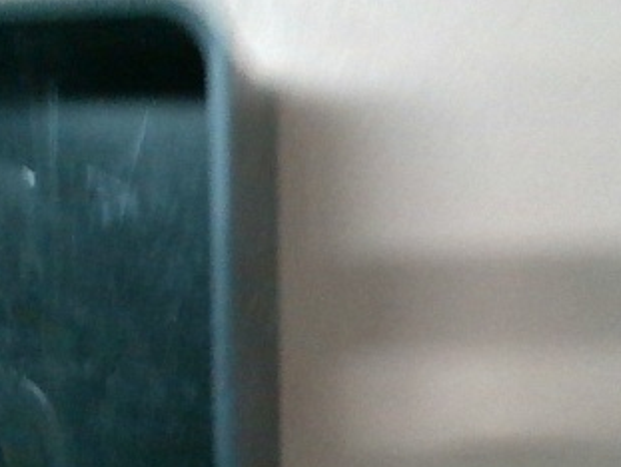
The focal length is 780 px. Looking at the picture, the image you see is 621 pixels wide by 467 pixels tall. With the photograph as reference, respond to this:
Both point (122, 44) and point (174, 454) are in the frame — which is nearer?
point (122, 44)

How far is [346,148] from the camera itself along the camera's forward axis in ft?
0.783

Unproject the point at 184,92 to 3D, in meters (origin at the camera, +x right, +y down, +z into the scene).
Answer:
(-0.039, -0.043, 0.241)

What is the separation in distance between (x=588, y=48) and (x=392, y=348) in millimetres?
105

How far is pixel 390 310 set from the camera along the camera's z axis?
24.2 centimetres

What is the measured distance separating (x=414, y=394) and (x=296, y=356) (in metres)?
0.039

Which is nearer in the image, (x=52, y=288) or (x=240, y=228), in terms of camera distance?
(x=240, y=228)

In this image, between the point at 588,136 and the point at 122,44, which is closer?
the point at 122,44

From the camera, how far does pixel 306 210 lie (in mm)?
243

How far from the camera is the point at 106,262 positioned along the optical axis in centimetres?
25.0

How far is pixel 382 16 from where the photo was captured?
0.233 meters

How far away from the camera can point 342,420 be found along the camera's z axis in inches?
9.76

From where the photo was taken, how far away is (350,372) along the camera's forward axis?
246mm

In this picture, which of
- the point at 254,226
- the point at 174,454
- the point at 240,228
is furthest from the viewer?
the point at 174,454

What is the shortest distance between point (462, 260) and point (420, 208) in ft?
0.067

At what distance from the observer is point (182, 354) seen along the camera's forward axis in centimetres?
25.0

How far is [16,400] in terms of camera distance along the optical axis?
0.260 metres

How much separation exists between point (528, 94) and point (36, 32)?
137mm

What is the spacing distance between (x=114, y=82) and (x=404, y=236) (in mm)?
102

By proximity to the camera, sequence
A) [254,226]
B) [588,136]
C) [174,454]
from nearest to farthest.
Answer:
[254,226] → [588,136] → [174,454]

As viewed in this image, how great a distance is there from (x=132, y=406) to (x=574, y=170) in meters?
0.158

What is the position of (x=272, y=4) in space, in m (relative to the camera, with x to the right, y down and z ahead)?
(-0.012, -0.069, 0.238)

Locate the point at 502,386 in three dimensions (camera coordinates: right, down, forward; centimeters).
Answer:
(5.9, 4.7, 23.9)
